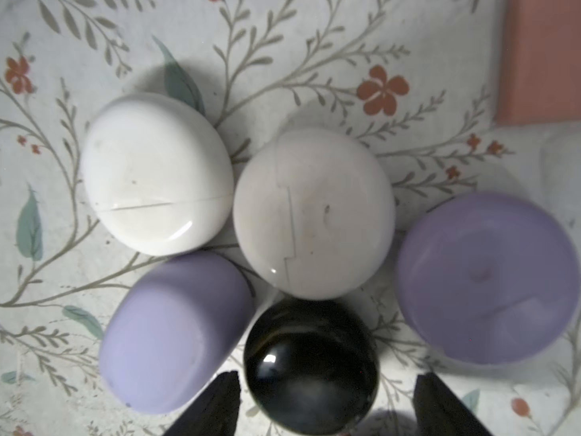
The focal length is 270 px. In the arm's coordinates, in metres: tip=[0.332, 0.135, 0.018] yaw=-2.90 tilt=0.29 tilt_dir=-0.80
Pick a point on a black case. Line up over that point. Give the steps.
Black case: pixel (310, 368)
Going straight down, the gripper lands at: (331, 386)
Error right in the image ~ -0.006 m
Error up in the image ~ 0.011 m
Image right, in the arm's axes = (cos(yaw), sin(yaw)) = (cos(-2.90), sin(-2.90)) = (-0.971, -0.239)
Image up, in the arm's axes = (-sin(yaw), cos(yaw)) = (0.239, -0.971)
Move = error right * image right + error up * image up = -0.006 * (-0.971, -0.239) + 0.011 * (0.239, -0.971) = (0.008, -0.009) m
Goal = tip + move = (0.332, 0.135) + (0.008, -0.009) = (0.340, 0.126) m
Distance to move = sqrt(0.008**2 + (-0.009)**2) = 0.012 m
Lined up to begin with (within 0.02 m)? 0.012 < 0.02, so yes
